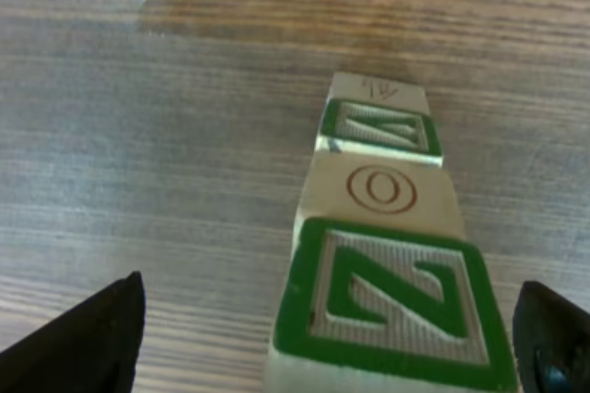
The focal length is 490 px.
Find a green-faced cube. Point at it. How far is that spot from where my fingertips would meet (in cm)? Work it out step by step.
Where the fingertips would meet: pixel (328, 304), depth: about 9.5 cm
Green-faced cube: pixel (388, 329), depth: about 6.2 cm
Ahead = object depth - fingertip depth = 6.2 - 9.5 = -3.3 cm
Right of the fingertips: about 0.8 cm
Down from the fingertips: about -0.9 cm
Distance = sqrt(ahead^2 + right^2 + down^2) = sqrt((-3.3)^2 + 0.8^2 + (-0.9)^2) = 3.5 cm
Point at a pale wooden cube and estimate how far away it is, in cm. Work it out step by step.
Location: (358, 88)
Edges: (333, 84), (427, 100)
Size in pixels = sqrt((427 - 333)^2 + (100 - 84)^2) = 95 px
Real size: about 3.0 cm
Depth = focal length * real size / size in pixels = 490 * 3.0 / 95 = 15.5 cm
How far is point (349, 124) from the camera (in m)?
0.122
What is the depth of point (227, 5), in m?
0.163
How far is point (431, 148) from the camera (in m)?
0.115
